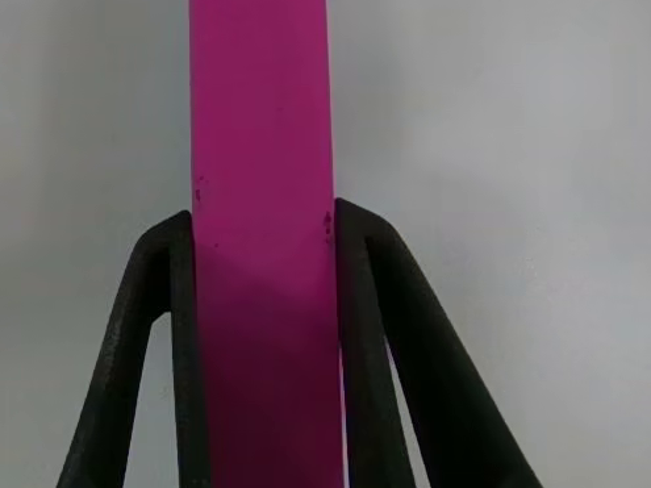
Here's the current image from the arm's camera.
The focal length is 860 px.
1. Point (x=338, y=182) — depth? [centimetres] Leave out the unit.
14.9
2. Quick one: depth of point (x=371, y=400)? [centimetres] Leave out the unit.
10.0
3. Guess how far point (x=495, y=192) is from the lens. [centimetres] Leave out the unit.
15.7
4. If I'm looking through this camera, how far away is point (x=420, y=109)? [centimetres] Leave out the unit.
15.5
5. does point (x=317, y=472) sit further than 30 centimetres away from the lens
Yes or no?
No.
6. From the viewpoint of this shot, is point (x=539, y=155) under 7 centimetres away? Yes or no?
No.
